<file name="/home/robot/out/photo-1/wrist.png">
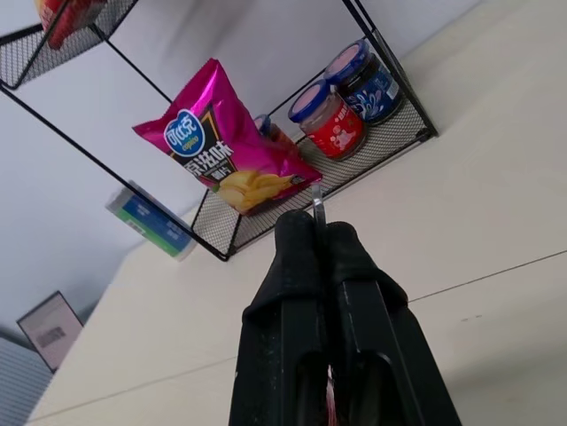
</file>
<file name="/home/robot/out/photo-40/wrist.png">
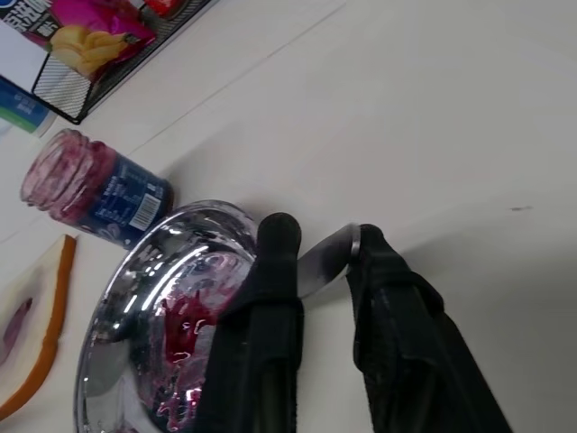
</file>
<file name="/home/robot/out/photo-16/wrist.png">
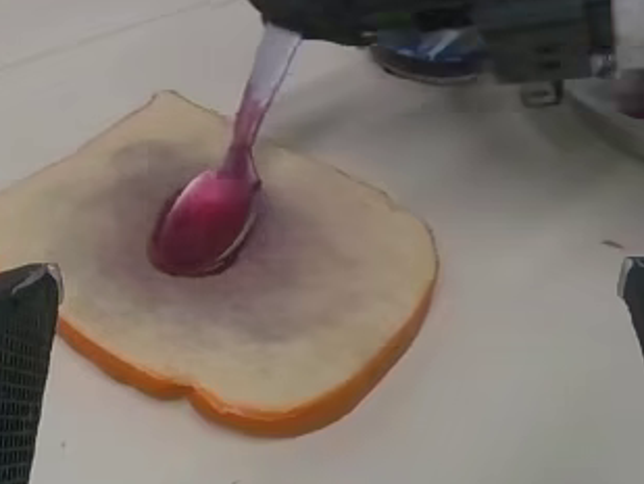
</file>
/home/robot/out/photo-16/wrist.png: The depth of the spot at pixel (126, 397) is 21.7 cm.
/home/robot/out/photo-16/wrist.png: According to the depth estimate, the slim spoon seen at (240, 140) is 26.7 cm from the camera.
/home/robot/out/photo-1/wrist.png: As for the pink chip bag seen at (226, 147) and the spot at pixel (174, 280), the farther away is the spot at pixel (174, 280).
